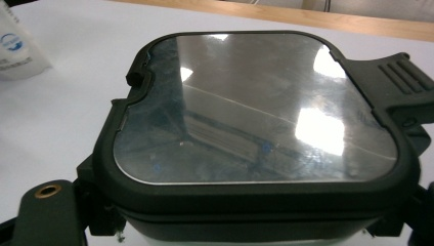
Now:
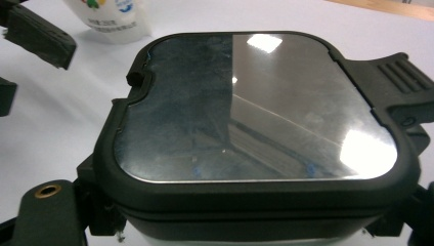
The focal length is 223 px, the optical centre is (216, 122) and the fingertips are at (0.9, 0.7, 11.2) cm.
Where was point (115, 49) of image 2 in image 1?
[15, 85]
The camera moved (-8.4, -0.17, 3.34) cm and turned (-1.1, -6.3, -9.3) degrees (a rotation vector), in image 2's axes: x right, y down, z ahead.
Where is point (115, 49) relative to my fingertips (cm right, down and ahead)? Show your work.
Same point in image 1: (15, 85)
Lens distortion: small
Without the rotation = (15, 85) rotated by (1.1, 6.3, 9.3) degrees = (63, 56)
Disparity in x = 63 − 115 = -52 px
Pixels from centre = 63 − 216 = -153 px
Depth = (focal length × move right − pixels from centre × move ahead) / disparity = (223 × (-8.4) − (-153) × 3.34) / (-52) = (-1873.2 − (-511.02)) / (-52) = -1362.18 / (-52) = 26.2 cm
Right of the camera = (x − centre x) × depth / focal length = (115 − 216) × 26.2 / 223 = -11.9 cm
Down from the camera = (y − centre y) × depth / focal length = (49 − 122) × 26.2 / 223 = -8.6 cm
Offset = (right, down, depth) − fingertips = (-11.9, -8.6, 26.2) − (0.9, 0.7, 11.2) = (-12.8, -9.3, 15.0) cm
Would the fingertips close on that exact spot? no
